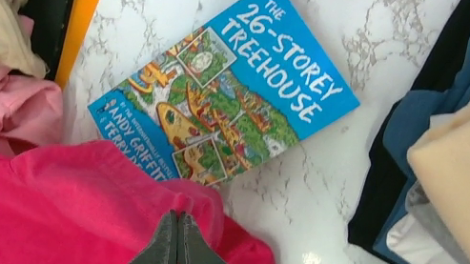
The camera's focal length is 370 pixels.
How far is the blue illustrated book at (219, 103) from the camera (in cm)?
32.4
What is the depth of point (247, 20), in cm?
31.2
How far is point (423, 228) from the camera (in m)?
0.25
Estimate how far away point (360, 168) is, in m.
0.31
